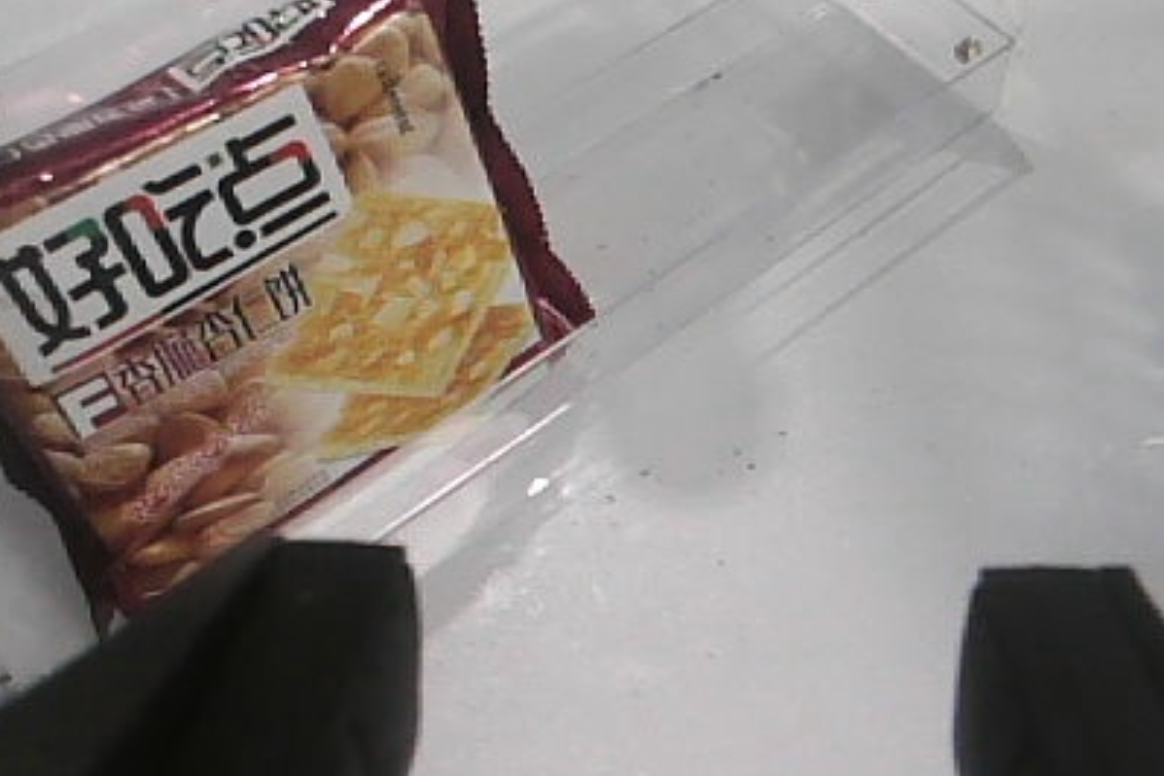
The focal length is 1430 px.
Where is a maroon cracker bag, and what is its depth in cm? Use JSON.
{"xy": [231, 281], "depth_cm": 32.3}
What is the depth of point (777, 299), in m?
0.44
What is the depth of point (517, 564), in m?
0.38
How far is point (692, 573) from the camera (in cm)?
38.4
